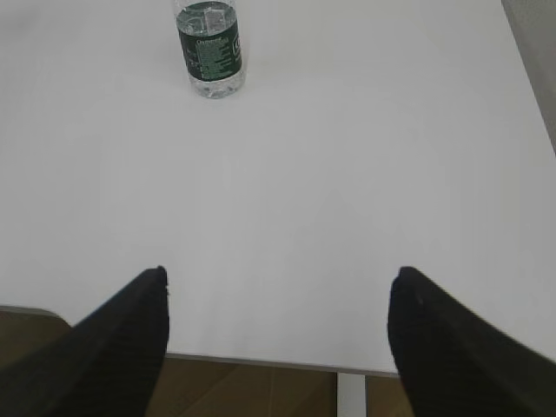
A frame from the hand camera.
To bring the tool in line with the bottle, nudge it left.
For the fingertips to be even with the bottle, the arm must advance 33.5 cm.
